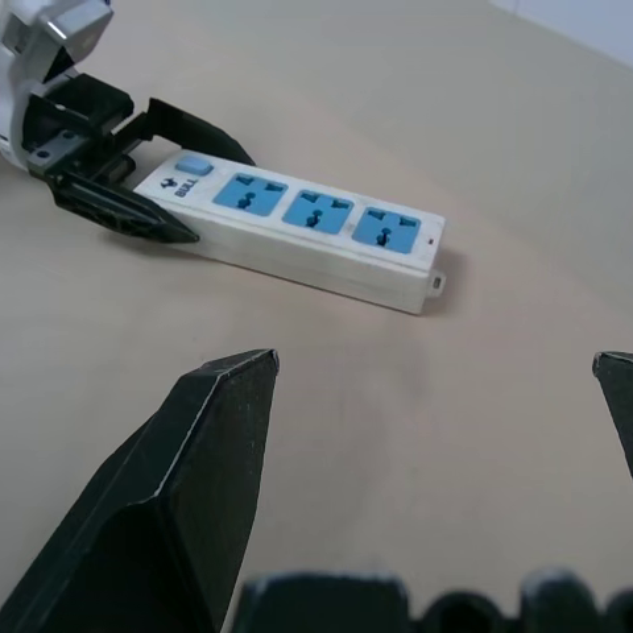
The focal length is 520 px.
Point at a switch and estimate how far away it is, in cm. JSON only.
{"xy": [193, 165], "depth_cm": 30.6}
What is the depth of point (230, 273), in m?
0.312
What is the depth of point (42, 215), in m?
0.314
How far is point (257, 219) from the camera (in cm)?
28.9
